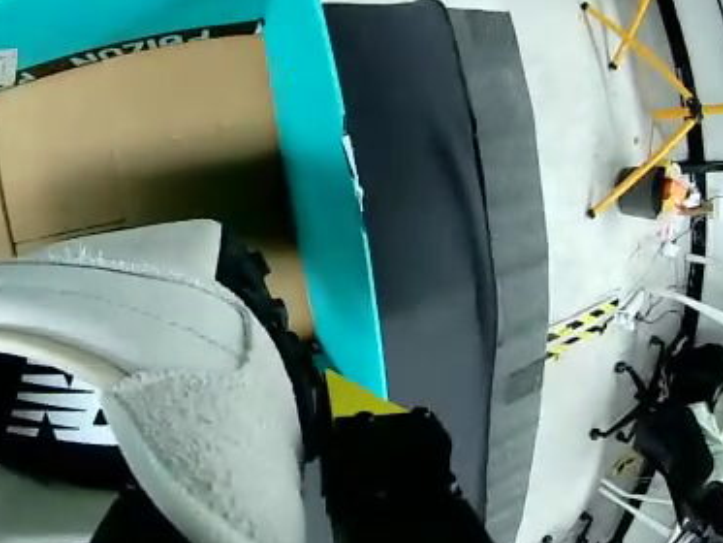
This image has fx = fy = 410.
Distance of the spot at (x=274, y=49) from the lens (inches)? Maybe 10.4 inches.
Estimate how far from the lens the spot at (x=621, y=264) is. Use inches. Around 65.5 inches.
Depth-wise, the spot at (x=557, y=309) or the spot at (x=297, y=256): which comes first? That would be the spot at (x=297, y=256).
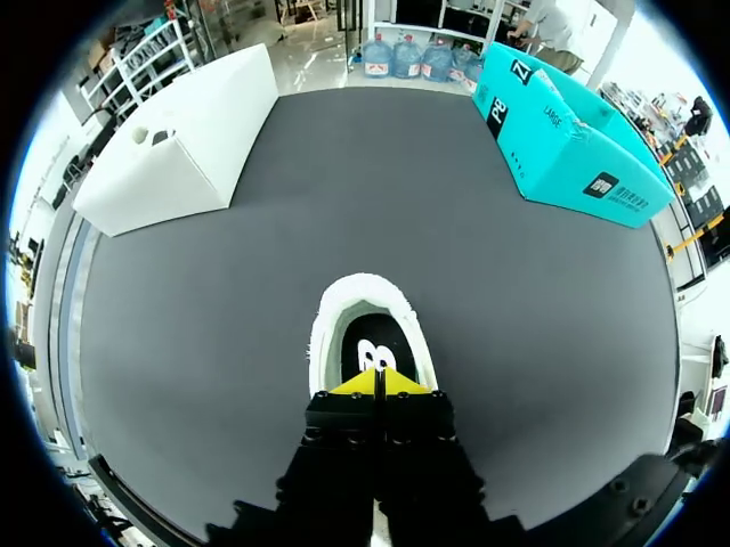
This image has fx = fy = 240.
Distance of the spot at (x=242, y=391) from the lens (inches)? Maybe 7.8 inches.
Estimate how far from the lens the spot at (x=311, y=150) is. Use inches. Around 11.8 inches.
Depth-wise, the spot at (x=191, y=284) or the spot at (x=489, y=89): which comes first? That would be the spot at (x=191, y=284).
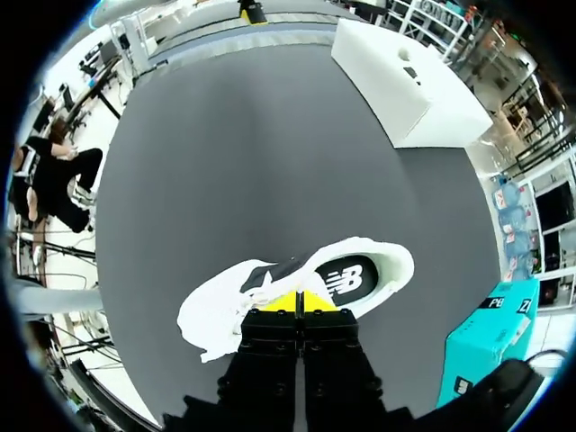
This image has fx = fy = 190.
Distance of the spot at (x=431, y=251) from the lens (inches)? Maybe 11.2 inches.
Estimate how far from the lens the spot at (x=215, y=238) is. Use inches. Around 10.2 inches.
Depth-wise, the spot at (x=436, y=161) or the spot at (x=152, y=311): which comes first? That would be the spot at (x=152, y=311).
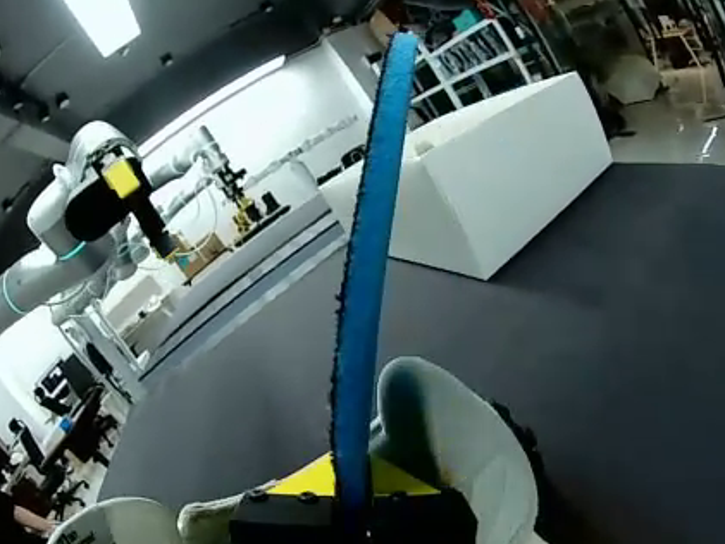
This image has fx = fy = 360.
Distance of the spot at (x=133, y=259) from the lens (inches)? Maybe 56.1 inches.
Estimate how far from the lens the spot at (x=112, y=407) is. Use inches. Around 72.8 inches.
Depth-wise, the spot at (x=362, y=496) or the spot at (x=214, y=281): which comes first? That would be the spot at (x=362, y=496).
